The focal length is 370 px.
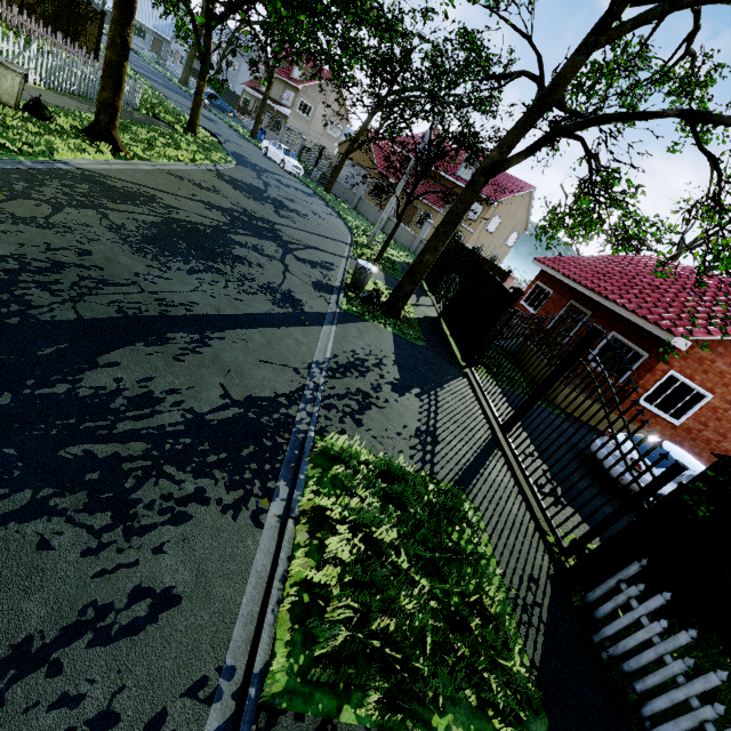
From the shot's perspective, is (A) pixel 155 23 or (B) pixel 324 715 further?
(A) pixel 155 23

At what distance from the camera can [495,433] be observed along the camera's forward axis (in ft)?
26.9

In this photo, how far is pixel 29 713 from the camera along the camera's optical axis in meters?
2.06

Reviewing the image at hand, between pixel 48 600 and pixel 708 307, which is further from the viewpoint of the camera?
pixel 708 307

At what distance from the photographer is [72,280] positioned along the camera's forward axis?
5.20m

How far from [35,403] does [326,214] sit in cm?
2036

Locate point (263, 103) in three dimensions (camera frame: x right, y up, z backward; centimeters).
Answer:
(-924, 2369, -3303)

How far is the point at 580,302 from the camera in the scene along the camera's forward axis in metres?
16.0

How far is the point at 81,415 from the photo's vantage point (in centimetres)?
365

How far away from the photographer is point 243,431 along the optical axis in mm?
4590

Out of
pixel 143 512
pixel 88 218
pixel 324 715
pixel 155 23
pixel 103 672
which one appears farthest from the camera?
pixel 155 23

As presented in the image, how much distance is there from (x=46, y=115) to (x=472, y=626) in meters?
14.1

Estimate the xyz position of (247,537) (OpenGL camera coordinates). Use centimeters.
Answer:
(-114, -166, -354)

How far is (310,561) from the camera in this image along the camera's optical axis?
3.65m

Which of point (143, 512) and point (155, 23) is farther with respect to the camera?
point (155, 23)

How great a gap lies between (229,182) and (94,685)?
1670 centimetres

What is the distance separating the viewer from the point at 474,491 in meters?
5.91

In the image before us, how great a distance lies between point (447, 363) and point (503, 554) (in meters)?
6.01

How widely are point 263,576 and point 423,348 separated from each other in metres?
7.89

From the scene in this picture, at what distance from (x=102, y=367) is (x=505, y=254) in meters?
44.4

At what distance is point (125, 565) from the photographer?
2838 millimetres

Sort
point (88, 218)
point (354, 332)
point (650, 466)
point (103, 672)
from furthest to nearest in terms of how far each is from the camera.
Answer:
point (354, 332)
point (88, 218)
point (650, 466)
point (103, 672)

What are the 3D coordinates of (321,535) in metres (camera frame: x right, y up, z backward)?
(-0.47, -1.82, -3.93)
